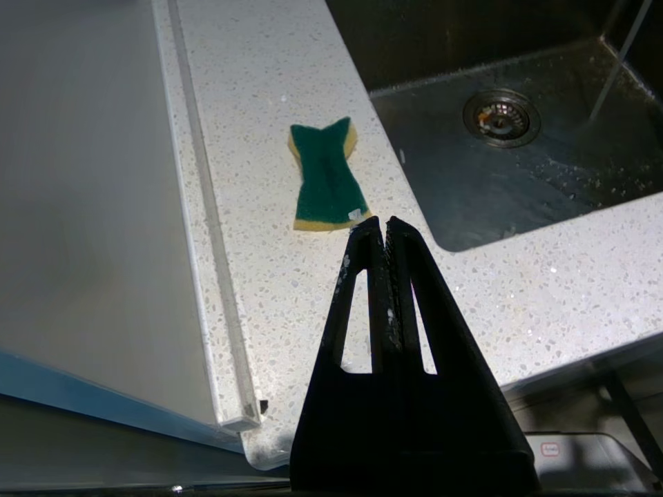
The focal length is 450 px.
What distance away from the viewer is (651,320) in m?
0.30

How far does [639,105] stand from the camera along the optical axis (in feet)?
2.19

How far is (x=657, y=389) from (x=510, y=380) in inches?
30.10

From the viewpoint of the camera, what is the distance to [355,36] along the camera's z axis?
0.60 meters

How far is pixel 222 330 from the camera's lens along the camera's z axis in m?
0.29

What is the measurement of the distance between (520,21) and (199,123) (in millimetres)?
513

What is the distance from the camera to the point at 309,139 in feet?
1.25

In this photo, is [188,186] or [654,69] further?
[654,69]

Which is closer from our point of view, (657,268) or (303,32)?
(657,268)

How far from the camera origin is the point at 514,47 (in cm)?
68.9

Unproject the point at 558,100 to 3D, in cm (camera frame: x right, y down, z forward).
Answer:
(34.9, -22.8, 67.9)

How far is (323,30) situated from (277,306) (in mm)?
307

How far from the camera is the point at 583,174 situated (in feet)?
2.02

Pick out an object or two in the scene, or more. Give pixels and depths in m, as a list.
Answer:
- speckled countertop (559,275): 0.323 m

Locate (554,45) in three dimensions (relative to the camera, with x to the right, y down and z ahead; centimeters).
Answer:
(35.7, -32.5, 70.8)

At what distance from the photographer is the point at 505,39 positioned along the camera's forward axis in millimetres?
674

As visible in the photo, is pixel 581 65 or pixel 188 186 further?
pixel 581 65

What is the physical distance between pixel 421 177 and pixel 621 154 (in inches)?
11.55
